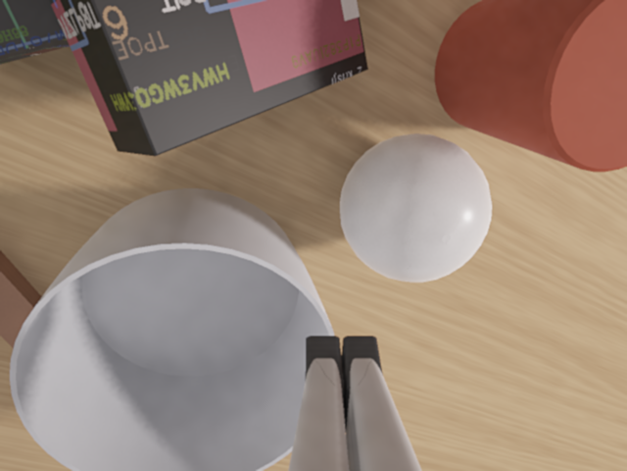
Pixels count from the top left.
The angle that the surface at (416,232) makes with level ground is 23°.
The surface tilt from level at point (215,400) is 86°.
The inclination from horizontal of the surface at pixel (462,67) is 90°.
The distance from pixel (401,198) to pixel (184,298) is 10.8 cm.
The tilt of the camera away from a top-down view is 26°.
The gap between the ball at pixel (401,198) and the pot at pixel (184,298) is 1.9 cm.
